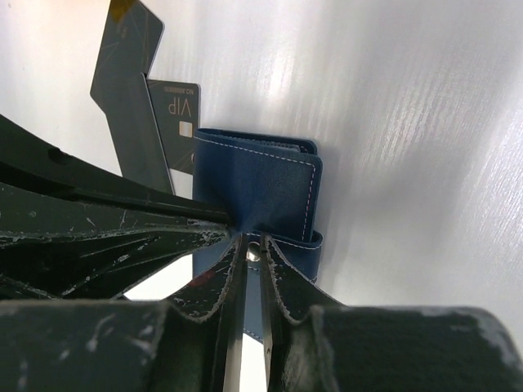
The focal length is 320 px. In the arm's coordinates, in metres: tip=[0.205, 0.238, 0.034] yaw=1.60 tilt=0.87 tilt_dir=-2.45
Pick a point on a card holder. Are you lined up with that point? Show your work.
Card holder: at (264, 177)
Spot straight below the gripper: (280, 229)
Error right in the picture ≈ -0.001 m
Error up in the picture ≈ 0.029 m
Picture right, in the arm's axes = (cos(yaw), sin(yaw)) = (cos(1.60), sin(1.60)) = (-0.029, 1.000)
Picture up, in the arm's axes = (-sin(yaw), cos(yaw)) = (-1.000, -0.029)
Move = error right · picture right + error up · picture up = -0.001 · (-0.029, 1.000) + 0.029 · (-1.000, -0.029) = (-0.029, -0.002) m
New position = tip + move = (0.205, 0.238) + (-0.029, -0.002) = (0.176, 0.236) m
Length of the move = √((-0.029)² + (-0.002)²) = 0.029 m
Lined up (within 0.02 m)? 0.029 ≥ 0.02, so no
